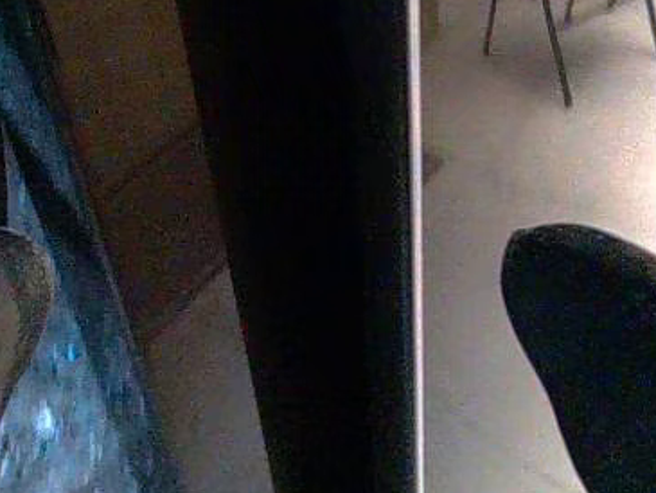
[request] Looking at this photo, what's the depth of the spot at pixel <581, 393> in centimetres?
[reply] 8.8
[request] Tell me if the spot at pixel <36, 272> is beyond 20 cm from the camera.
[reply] Nope.
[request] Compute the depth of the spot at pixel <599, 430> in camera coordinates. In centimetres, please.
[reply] 8.4
